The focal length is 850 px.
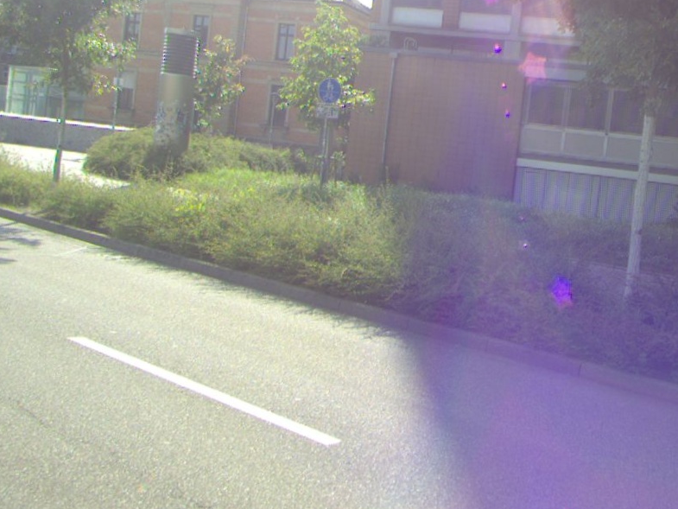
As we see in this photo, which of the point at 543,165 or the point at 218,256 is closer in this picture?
the point at 218,256

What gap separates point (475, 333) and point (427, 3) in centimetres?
3613

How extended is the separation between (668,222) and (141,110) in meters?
47.4

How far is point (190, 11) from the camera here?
60944mm

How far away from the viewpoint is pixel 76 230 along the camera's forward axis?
13656 millimetres

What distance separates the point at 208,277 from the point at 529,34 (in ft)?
106

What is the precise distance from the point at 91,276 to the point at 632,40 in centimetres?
629

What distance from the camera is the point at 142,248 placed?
12.3m

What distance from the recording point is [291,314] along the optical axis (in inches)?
352

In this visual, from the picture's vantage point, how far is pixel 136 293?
9.21 metres

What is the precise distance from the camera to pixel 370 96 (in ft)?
84.5

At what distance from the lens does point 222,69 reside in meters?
33.3

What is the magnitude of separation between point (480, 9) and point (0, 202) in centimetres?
2912

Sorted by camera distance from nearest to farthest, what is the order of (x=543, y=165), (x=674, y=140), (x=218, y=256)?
(x=218, y=256), (x=674, y=140), (x=543, y=165)

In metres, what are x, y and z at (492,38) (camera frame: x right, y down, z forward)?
(7.37, -10.04, 40.09)

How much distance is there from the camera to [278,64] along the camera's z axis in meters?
58.7

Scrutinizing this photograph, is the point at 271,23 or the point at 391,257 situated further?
the point at 271,23

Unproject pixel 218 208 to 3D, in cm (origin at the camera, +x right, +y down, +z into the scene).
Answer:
(-151, -59, 1174)

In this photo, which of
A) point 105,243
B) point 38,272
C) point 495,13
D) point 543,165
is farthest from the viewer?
point 495,13

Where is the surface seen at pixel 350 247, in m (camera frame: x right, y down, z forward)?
(0.15, -0.08, 9.56)

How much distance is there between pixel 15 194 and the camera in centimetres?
1651

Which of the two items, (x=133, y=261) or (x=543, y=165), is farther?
(x=543, y=165)

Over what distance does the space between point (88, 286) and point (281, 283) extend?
6.53 ft
